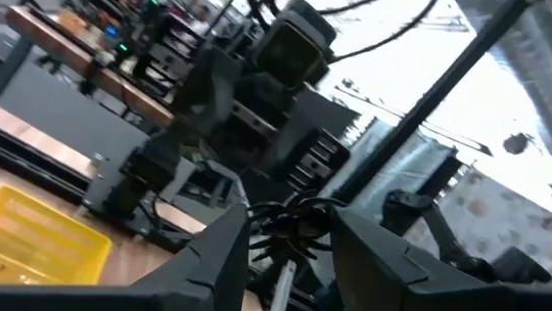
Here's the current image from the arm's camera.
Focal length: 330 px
Q1. Guess how far the black wiry trinket near (287,229) is from the lens.
A1. About 0.11 metres

Q2. depth of the surface at (41,120)
A2. About 1.34 metres

Q3. how far is the surface at (484,225) from the black wiry trinket near (287,229) in real life
A3. About 2.42 metres

Q4. What's farther from the viewpoint: the surface at (484,225) or the surface at (316,56)?
A4. The surface at (484,225)

Q5. Distance, the surface at (506,148) to the surface at (145,125)?
A5. About 3.31 metres

Q6. Please report the distance between the lens and the surface at (514,61).
A6. About 2.81 metres

Q7. What's the camera depth reading for the surface at (145,125)?
A7. About 1.55 metres

Q8. I need the actual distance from the surface at (514,61) to the surface at (328,214), not the on-screen one.
A8. About 3.42 metres

